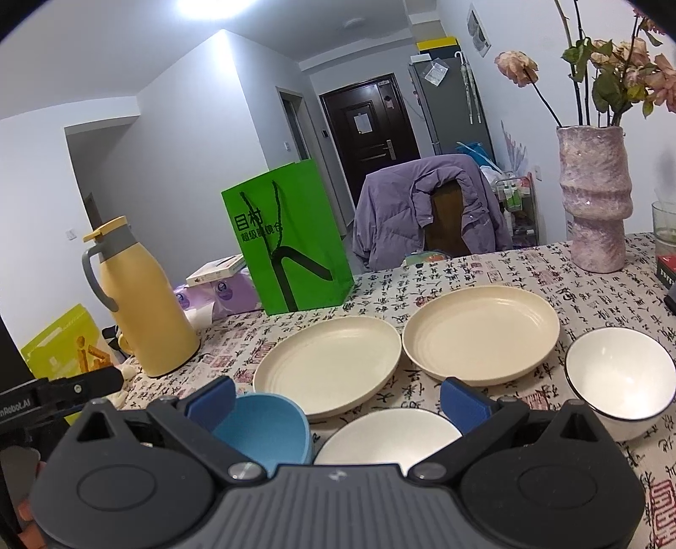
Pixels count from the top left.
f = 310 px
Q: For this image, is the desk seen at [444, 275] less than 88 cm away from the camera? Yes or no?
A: Yes.
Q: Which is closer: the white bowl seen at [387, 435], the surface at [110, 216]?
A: The white bowl seen at [387, 435].
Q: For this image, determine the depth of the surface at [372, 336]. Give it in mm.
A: ~449 mm.
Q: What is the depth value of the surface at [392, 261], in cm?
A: ~118.1 cm.
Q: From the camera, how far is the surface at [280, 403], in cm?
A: ~27.9 cm.
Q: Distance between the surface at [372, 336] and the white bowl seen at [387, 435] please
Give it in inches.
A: ~8.7 in.
